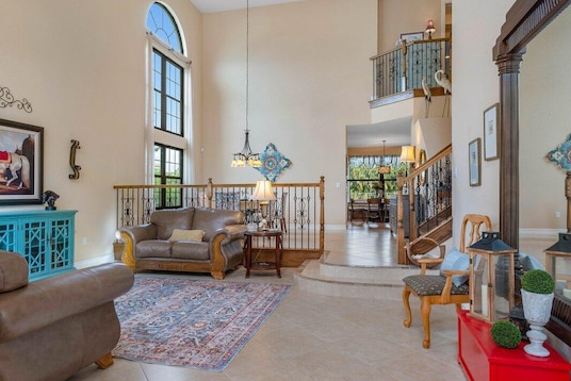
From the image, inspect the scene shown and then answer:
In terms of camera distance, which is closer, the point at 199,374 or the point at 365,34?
the point at 199,374

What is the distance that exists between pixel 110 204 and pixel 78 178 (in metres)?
0.90

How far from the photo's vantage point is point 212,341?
2874 millimetres

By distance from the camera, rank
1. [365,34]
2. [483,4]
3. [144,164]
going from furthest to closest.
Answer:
[365,34]
[144,164]
[483,4]

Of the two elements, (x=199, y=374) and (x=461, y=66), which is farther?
(x=461, y=66)

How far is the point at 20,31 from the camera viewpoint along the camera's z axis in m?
4.68

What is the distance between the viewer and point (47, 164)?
16.5ft

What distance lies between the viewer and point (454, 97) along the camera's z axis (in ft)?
14.3

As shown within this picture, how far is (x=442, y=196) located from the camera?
5.57 meters

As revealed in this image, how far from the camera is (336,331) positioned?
123 inches

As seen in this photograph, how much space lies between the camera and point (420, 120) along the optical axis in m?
6.65

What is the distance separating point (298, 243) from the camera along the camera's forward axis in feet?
22.0

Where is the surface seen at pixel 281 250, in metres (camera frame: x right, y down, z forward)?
(-0.06, 0.93, 5.56)

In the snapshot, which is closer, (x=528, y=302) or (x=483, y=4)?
(x=528, y=302)

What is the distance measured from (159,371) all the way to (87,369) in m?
0.49

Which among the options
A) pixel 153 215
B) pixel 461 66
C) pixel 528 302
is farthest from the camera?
pixel 153 215

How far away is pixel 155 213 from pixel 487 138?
16.0 ft

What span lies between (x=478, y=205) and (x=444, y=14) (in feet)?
24.1

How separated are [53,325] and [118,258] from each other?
4.60m

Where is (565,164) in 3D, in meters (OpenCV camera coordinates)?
(1.57, -0.15, 2.09)

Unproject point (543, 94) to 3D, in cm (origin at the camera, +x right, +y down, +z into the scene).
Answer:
(162, -60, 234)

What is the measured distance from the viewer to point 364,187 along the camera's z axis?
45.6 feet

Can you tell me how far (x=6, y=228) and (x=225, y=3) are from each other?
7685mm
